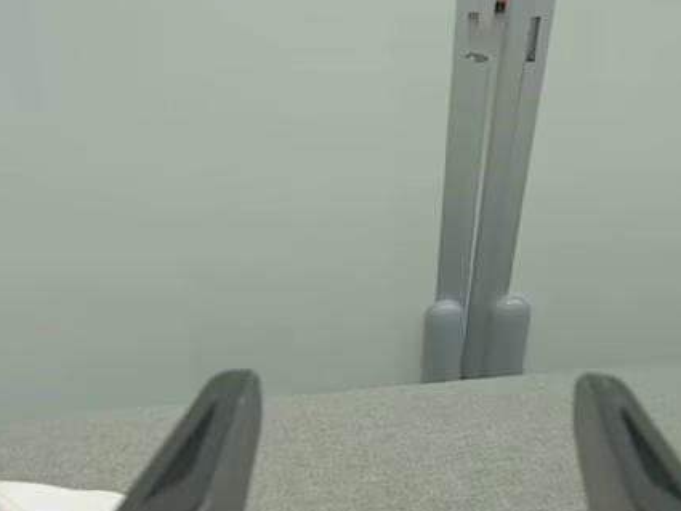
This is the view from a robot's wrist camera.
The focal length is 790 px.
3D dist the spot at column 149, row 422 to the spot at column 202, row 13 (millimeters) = 318
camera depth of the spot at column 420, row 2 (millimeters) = 620
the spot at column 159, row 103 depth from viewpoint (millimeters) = 636
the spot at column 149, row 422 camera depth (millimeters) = 434
